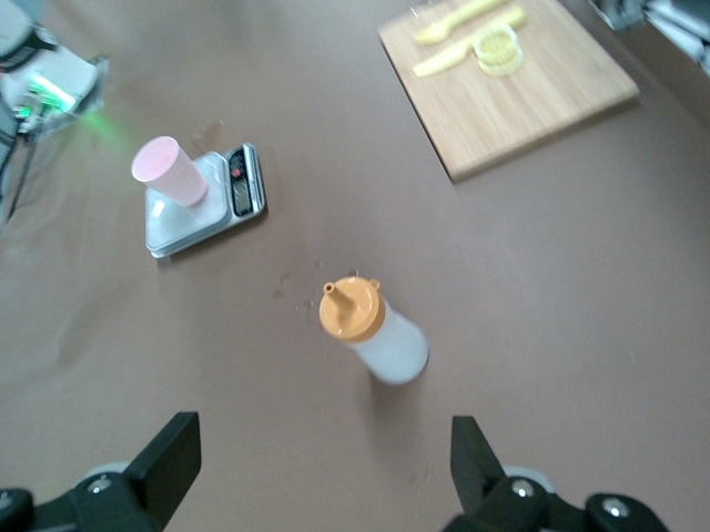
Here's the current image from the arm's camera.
> Estimate the camera's range to the surface at (315, 154).
(a) 328 mm
(b) 162 mm
(c) 664 mm
(d) 1345 mm
c
> How far away from the viewer does the surface at (650, 430) sit?
(a) 732 mm
(b) 381 mm
b
> Calculate the distance from the surface at (12, 253) to the surface at (315, 154).
(a) 652 mm
(b) 229 mm
(c) 1100 mm
(d) 386 mm
a
> Which is closer to the camera if you compare the surface at (12, 253) and the surface at (614, 432)?
(a) the surface at (12, 253)
(b) the surface at (614, 432)
b
> In this picture, how far from the camera is the surface at (601, 118)?
(a) 847 mm
(b) 523 mm
b
> Find which of the surface at (482, 504) and the surface at (600, 344) lies farther from the camera.
(a) the surface at (600, 344)
(b) the surface at (482, 504)
a
